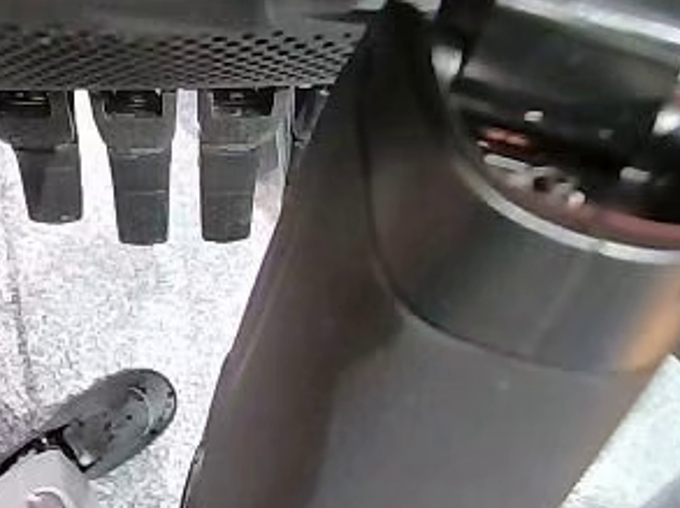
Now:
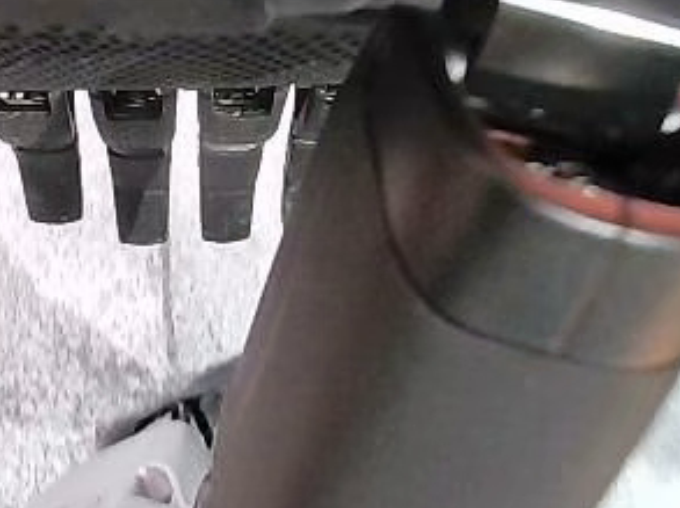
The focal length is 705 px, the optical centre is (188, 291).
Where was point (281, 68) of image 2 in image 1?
on the gripper
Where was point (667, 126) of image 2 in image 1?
on the gripper
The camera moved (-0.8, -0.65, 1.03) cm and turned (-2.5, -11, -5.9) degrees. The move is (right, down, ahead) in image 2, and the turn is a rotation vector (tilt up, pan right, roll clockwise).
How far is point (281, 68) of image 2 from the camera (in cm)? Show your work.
Same point in image 1: it moves with the camera, so can't triangulate
Depth by eye ≈ 9.0 cm
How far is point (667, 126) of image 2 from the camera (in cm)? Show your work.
Same point in image 1: it moves with the camera, so can't triangulate
Depth by eye ≈ 5.2 cm
